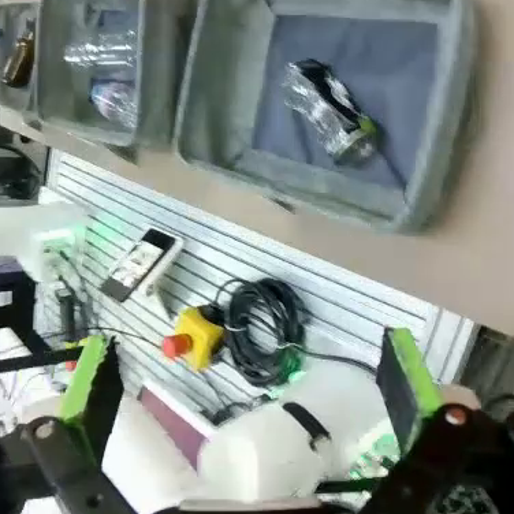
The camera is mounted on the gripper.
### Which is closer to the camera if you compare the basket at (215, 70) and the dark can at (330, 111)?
The dark can is the nearer one.

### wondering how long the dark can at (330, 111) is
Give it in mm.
Best guess, 121 mm.

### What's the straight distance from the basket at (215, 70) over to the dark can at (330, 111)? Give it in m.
That's roughly 0.163 m.

